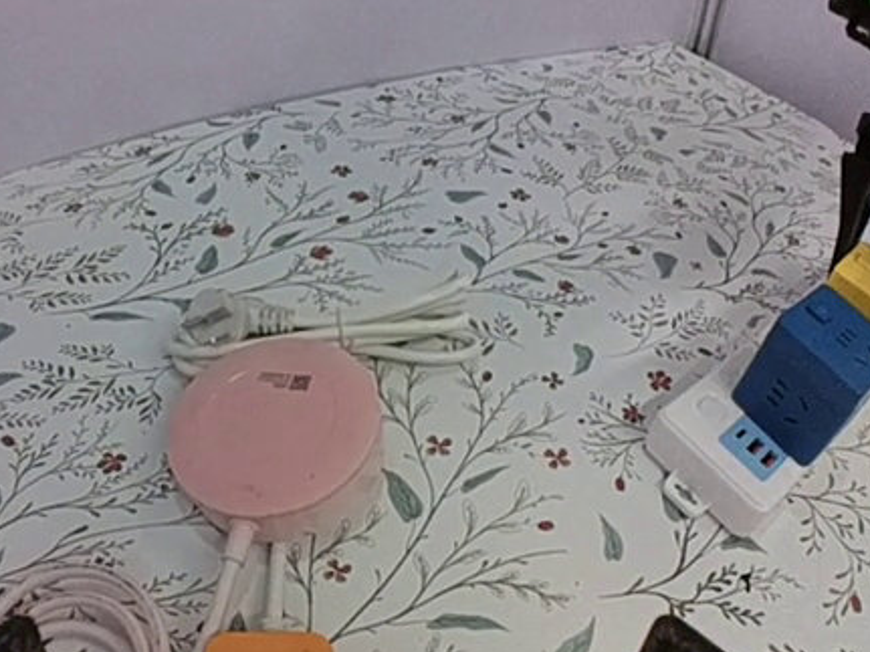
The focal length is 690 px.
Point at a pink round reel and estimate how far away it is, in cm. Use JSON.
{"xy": [277, 428], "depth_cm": 30.5}
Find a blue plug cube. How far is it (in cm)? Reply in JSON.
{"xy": [824, 358], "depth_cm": 26.7}
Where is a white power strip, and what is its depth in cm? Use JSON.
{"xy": [725, 469], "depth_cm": 29.3}
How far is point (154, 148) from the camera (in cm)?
56.7
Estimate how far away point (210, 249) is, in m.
0.464
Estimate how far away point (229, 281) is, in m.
0.436
